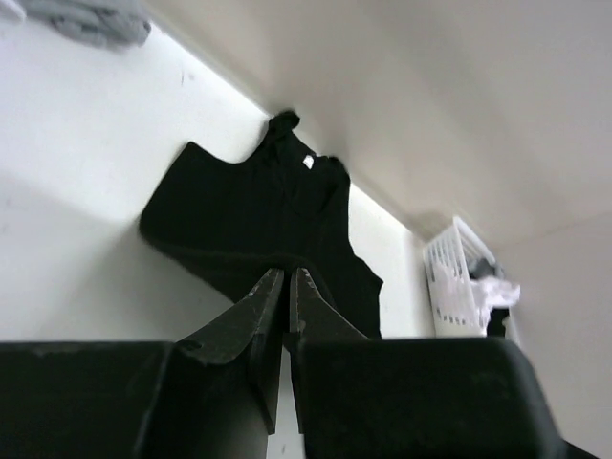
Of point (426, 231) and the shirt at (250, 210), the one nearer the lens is the shirt at (250, 210).
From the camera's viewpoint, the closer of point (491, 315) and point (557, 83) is point (557, 83).
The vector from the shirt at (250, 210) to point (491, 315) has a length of 0.644m.
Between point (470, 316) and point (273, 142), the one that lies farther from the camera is point (470, 316).
